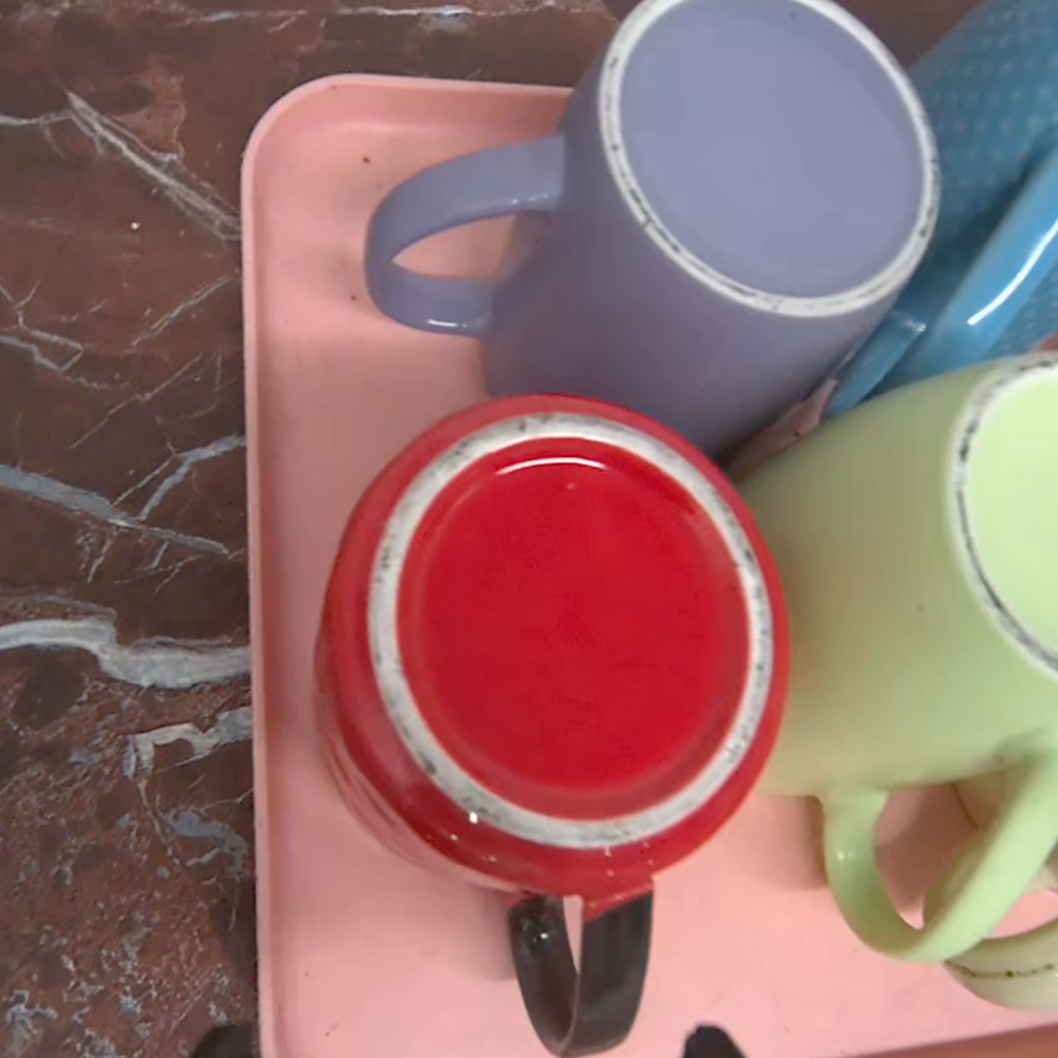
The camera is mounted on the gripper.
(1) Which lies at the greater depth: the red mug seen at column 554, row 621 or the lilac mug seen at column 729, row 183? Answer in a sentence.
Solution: Between the lilac mug seen at column 729, row 183 and the red mug seen at column 554, row 621, the one that lies farther from the camera is the lilac mug.
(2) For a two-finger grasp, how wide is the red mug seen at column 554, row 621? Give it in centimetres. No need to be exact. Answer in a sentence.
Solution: For the red mug seen at column 554, row 621, the width is 8 centimetres.
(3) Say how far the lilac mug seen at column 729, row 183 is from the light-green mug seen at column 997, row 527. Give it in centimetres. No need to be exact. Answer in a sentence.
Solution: As the crow flies, the lilac mug seen at column 729, row 183 to the light-green mug seen at column 997, row 527 is 8 centimetres.
